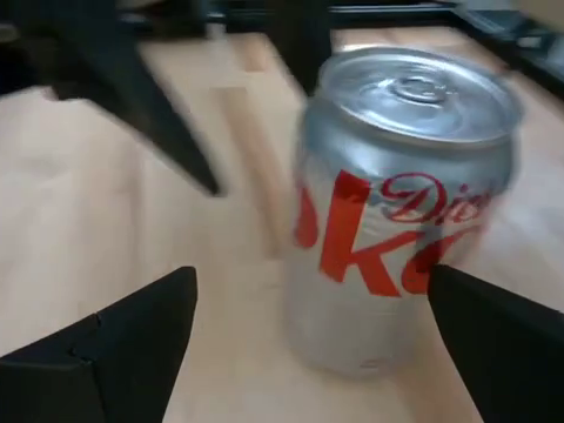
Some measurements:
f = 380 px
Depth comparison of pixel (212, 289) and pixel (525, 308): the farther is pixel (212, 289).
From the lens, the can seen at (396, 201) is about 3.7in away.
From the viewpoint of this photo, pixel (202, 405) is 6.2in away.
